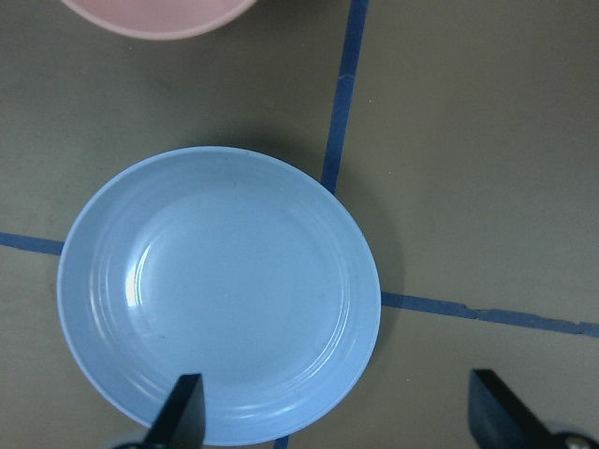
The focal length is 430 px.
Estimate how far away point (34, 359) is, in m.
0.30
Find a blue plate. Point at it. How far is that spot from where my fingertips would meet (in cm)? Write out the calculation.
Where the fingertips would meet: at (334, 384), depth ~ 16.0 cm
Blue plate: at (212, 262), depth ~ 28.1 cm
Ahead = object depth - fingertip depth = 28.1 - 16.0 = 12.1 cm
Right of the fingertips ~ -7.1 cm
Down from the fingertips ~ -3.3 cm
Straight-line distance = sqrt(ahead**2 + right**2 + down**2) = sqrt(12.1**2 + (-7.1)**2 + (-3.3)**2) = 14.4 cm
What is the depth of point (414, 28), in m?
0.25
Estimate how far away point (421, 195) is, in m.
0.27
